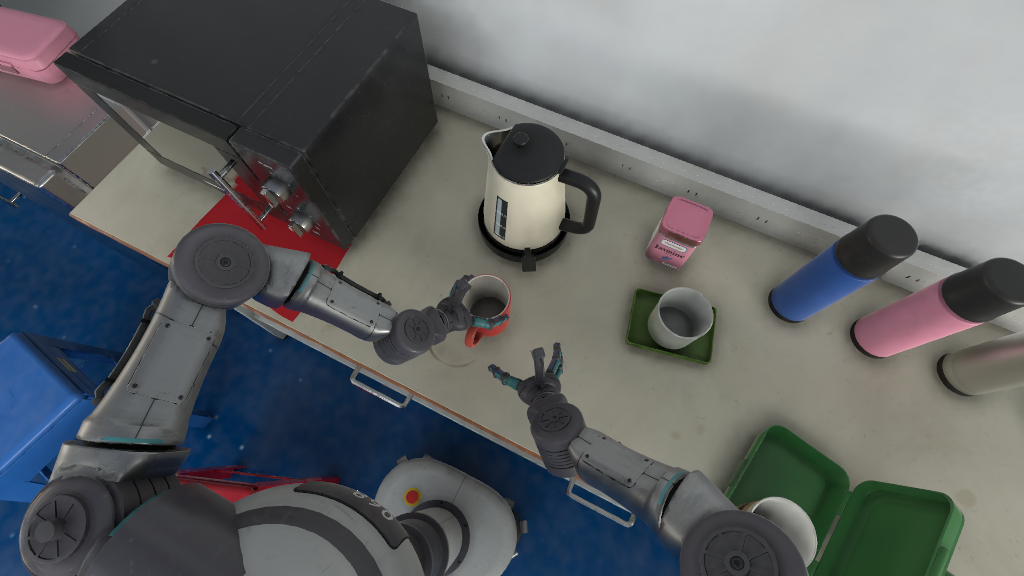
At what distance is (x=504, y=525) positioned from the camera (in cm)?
127.0

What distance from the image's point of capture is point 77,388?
1.195 meters

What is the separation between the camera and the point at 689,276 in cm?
90.0

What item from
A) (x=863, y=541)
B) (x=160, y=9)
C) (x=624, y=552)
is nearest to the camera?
(x=863, y=541)

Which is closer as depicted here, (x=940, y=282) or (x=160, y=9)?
(x=940, y=282)

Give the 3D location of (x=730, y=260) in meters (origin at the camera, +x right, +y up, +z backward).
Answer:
(0.424, 0.053, -0.914)

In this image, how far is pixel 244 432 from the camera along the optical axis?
5.273 ft

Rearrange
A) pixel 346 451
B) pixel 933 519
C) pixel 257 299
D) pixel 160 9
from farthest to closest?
pixel 346 451
pixel 160 9
pixel 933 519
pixel 257 299

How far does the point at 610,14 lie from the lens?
2.491 ft

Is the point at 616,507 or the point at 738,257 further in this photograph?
the point at 616,507

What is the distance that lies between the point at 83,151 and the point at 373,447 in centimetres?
111.3

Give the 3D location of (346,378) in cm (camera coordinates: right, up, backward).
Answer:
(-59.1, -32.3, -168.1)

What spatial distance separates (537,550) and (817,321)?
42.77 inches

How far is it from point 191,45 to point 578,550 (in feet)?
5.196

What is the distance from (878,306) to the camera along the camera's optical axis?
2.880 feet

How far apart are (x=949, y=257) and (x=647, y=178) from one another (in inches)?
21.97

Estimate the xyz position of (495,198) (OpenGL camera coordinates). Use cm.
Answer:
(-2.8, 15.1, -79.2)

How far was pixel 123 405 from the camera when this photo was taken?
1.351ft

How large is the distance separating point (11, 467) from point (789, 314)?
1.755 m

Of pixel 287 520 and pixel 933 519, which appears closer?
pixel 287 520

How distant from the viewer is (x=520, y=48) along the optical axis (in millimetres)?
899

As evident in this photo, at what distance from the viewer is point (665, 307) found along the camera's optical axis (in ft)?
2.844

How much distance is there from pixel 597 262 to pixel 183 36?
0.799m
